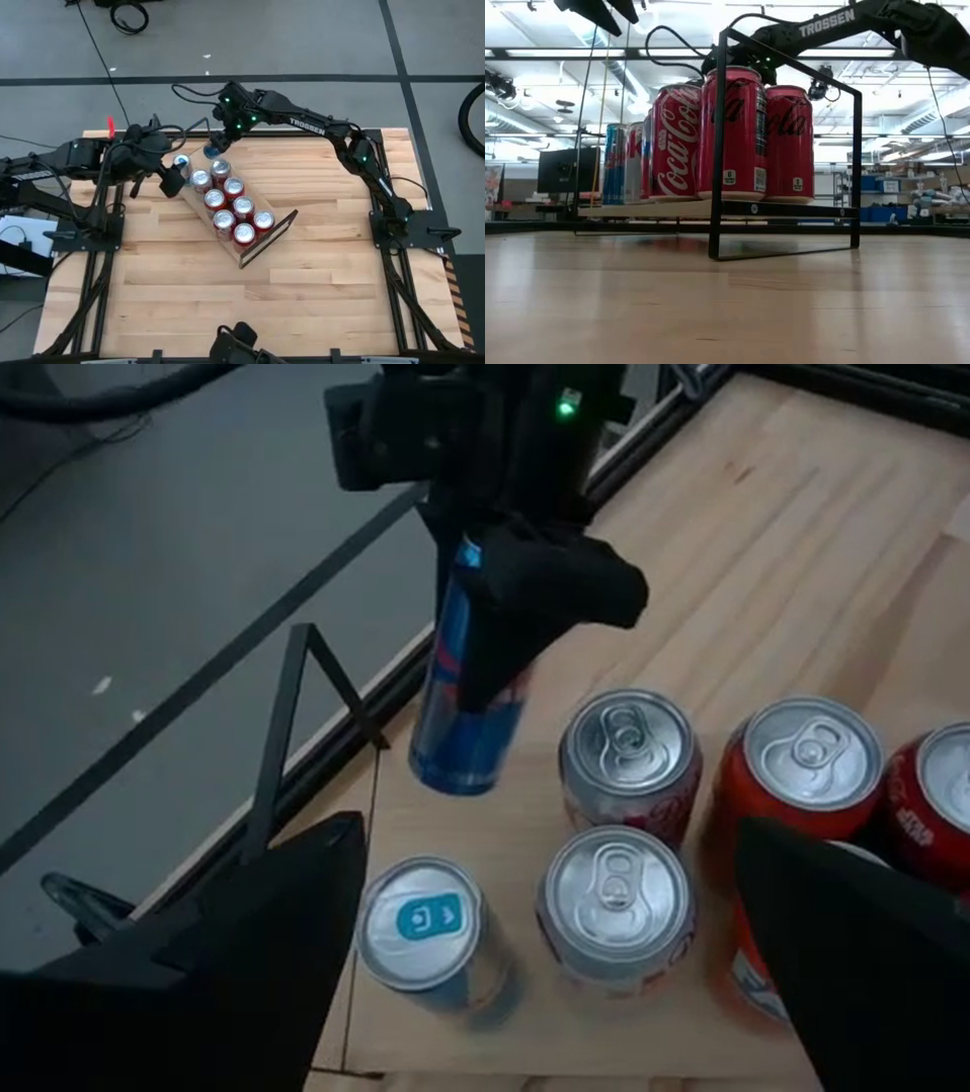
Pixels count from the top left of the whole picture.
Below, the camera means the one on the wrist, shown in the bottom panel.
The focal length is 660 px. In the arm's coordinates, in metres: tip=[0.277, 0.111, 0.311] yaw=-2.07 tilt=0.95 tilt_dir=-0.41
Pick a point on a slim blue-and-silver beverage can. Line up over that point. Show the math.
Slim blue-and-silver beverage can: pixel (447, 686)
Where the gripper would land: (580, 1071)
Offset right in the picture ≈ -0.049 m
Offset up in the picture ≈ 0.145 m
Picture right, in the arm's axes = (cos(yaw), sin(yaw)) = (cos(-2.07), sin(-2.07)) = (-0.479, -0.878)
Picture up, in the arm's axes = (-sin(yaw), cos(yaw)) = (0.878, -0.479)
Move = offset right * picture right + offset up * picture up = -0.049 * (-0.479, -0.878) + 0.145 * (0.878, -0.479) = (0.151, -0.026) m
Goal = tip + move = (0.277, 0.111) + (0.151, -0.026) = (0.428, 0.085) m
Distance to move = sqrt(0.151^2 + (-0.026)^2) = 0.153 m
Lined up before moving (within 0.02 m)? 0.153 >= 0.02, so no
